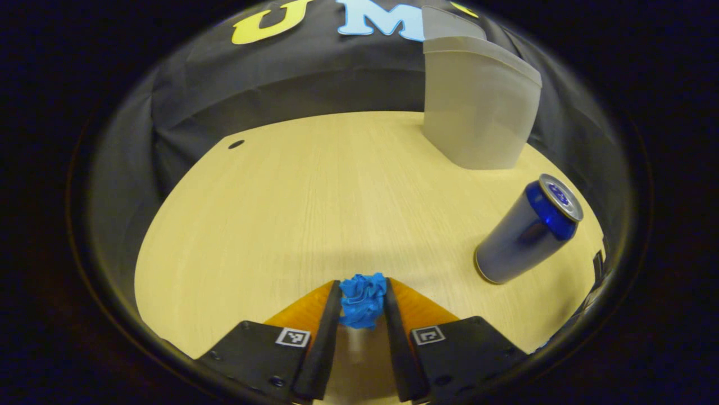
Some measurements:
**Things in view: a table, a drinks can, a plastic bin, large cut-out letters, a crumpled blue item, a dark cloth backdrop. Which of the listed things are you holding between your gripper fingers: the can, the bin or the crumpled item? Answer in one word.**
Crumpled

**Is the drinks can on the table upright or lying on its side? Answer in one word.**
Upright

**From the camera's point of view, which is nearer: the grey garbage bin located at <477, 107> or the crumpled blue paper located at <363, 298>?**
Of the crumpled blue paper located at <363, 298> and the grey garbage bin located at <477, 107>, the one nearer the lens is the crumpled blue paper.

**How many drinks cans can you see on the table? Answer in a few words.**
Just one can

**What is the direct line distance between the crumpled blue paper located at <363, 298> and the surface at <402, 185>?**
Measured in 3D, the distance from the crumpled blue paper located at <363, 298> to the surface at <402, 185> is 187 millimetres.

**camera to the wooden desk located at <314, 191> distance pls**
The z-distance from the camera to the wooden desk located at <314, 191> is 250 millimetres.

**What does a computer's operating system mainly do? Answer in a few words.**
Manages hardware and programs

